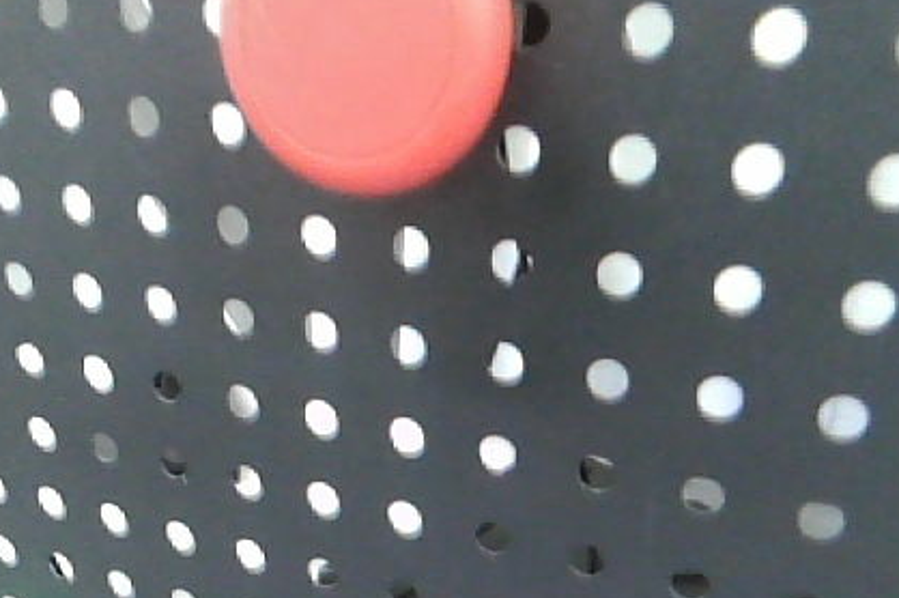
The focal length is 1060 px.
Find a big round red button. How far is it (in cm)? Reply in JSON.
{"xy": [366, 63], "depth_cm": 14.4}
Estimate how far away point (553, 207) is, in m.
0.162
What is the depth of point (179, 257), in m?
0.194
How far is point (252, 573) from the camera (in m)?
0.216
